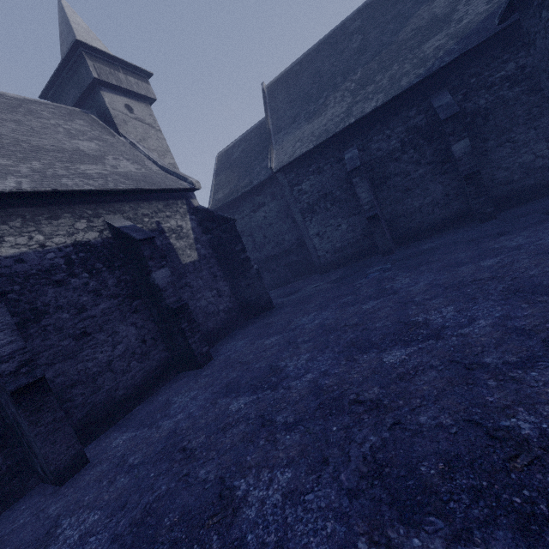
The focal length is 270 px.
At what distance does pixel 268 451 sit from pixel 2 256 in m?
8.02

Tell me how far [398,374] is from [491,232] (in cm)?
869

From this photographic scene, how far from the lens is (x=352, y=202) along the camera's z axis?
15312mm

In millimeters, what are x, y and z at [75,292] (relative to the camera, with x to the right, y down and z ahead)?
(-5821, 541, 8047)

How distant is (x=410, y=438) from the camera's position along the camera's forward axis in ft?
10.6

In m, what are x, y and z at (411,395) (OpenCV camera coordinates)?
(1.95, 1.72, 3.92)

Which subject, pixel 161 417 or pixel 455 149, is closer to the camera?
pixel 161 417

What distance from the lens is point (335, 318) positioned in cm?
838

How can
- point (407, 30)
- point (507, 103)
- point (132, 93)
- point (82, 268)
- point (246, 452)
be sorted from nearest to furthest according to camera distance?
1. point (246, 452)
2. point (82, 268)
3. point (507, 103)
4. point (407, 30)
5. point (132, 93)

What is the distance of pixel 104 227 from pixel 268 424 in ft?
27.7

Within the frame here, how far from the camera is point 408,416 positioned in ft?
11.7

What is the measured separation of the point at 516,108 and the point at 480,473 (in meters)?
14.9

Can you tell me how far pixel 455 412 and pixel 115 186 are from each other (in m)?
11.2

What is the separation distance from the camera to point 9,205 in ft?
24.3

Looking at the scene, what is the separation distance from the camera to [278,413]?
16.1ft

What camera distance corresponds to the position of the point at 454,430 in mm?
3102

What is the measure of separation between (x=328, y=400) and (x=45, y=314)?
757cm

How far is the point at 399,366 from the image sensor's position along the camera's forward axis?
184 inches

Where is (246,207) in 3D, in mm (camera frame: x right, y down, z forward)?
(-1944, -4695, 19141)

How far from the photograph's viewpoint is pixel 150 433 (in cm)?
630

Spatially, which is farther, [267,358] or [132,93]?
[132,93]

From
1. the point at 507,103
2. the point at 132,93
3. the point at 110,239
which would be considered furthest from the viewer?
the point at 132,93
